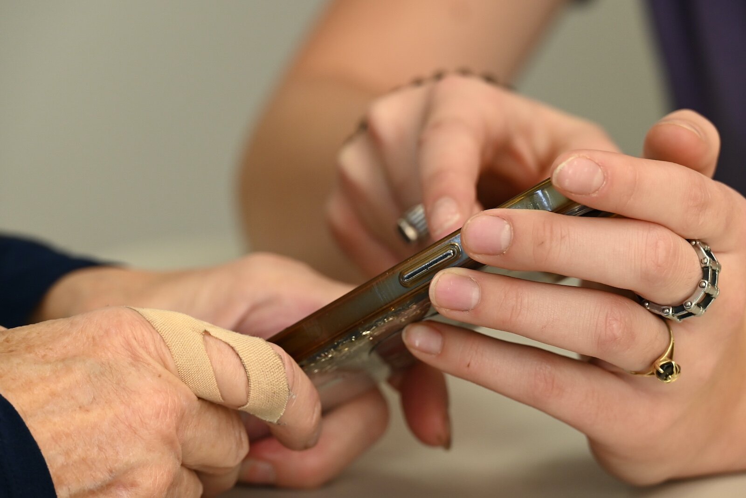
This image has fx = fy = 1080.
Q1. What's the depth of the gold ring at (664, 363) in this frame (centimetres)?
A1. It's roughly 36.1 centimetres from the lens.

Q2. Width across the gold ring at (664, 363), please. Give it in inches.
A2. Around 0.8 inches across.

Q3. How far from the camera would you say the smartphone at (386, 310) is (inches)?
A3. The depth is 13.5 inches.

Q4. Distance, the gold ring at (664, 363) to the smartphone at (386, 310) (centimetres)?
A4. Straight line: 9.7 centimetres.

